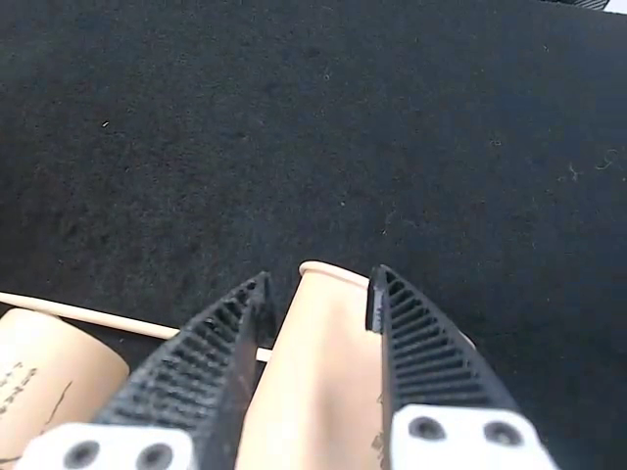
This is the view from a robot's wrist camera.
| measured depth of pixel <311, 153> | 27.2 centimeters |
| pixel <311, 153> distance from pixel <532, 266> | 13.9 centimeters |
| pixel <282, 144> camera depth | 27.5 centimeters |
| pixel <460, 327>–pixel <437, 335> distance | 12.8 centimeters |
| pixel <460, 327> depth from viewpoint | 22.3 centimeters |
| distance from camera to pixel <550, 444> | 19.8 centimeters |
